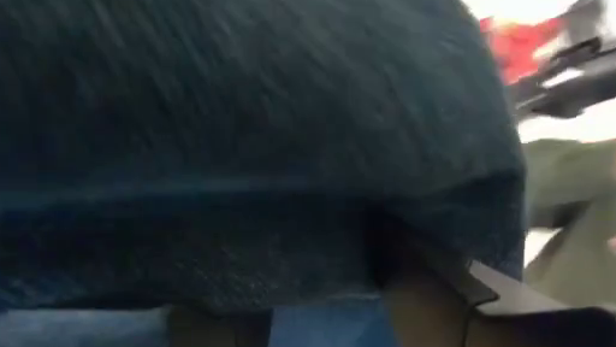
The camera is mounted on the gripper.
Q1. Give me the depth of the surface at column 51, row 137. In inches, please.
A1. 2.7 inches

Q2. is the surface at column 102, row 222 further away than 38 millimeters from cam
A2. yes

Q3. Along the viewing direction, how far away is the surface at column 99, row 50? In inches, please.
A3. 2.7 inches

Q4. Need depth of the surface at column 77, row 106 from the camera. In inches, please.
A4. 2.7 inches

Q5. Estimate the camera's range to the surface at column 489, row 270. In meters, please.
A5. 0.070 meters

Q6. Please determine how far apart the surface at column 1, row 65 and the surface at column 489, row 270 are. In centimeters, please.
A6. 9.3 centimeters

